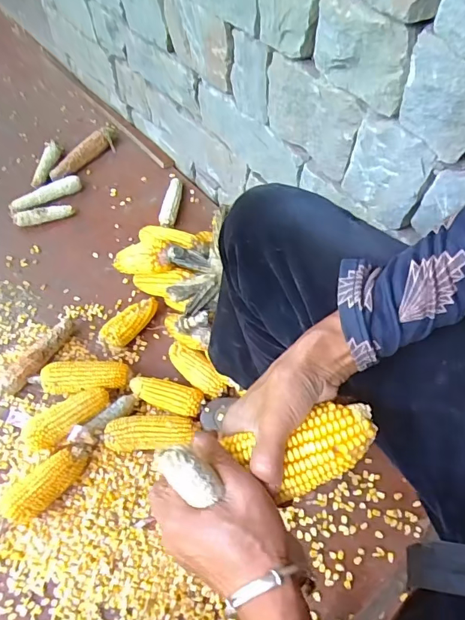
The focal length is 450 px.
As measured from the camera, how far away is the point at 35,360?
32.79 inches

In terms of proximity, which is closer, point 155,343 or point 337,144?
point 337,144

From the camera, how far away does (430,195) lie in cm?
59.7

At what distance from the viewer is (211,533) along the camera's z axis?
0.943 ft

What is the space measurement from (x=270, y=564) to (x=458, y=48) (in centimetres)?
49.8

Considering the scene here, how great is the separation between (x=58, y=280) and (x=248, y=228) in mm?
689

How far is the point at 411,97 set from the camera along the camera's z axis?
0.522 m

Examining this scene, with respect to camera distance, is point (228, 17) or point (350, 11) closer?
point (350, 11)

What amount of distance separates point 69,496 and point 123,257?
42.8 centimetres

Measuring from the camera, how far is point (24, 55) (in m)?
1.340

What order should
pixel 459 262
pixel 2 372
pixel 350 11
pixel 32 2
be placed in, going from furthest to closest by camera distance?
pixel 32 2 > pixel 2 372 > pixel 350 11 > pixel 459 262

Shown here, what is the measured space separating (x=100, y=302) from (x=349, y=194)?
1.785 feet

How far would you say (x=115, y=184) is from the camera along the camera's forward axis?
110.5cm

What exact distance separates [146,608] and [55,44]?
1386mm

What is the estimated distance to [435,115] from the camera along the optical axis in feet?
1.687

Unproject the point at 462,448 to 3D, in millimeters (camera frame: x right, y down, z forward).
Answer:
(184, 111, 359)

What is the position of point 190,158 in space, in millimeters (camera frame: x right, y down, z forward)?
(-99, -360, 1065)

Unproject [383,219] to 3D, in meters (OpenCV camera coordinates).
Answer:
(0.228, -0.137, 0.674)

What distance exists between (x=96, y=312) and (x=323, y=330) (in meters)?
0.683

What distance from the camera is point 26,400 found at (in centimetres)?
82.5

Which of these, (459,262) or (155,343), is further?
(155,343)

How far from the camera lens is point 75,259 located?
1000 mm

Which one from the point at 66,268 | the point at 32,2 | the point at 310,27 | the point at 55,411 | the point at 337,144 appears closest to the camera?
the point at 310,27
